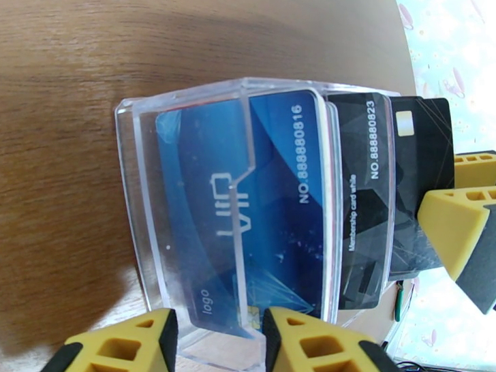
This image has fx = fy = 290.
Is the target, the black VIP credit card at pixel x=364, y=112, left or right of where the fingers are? Hmm, right.
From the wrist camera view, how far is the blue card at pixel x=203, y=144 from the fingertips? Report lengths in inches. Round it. Looks like 2 inches.
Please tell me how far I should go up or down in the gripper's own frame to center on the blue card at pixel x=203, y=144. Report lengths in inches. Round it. Move the gripper 2 inches up.
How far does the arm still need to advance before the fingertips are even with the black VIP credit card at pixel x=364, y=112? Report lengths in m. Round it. About 0.03 meters.
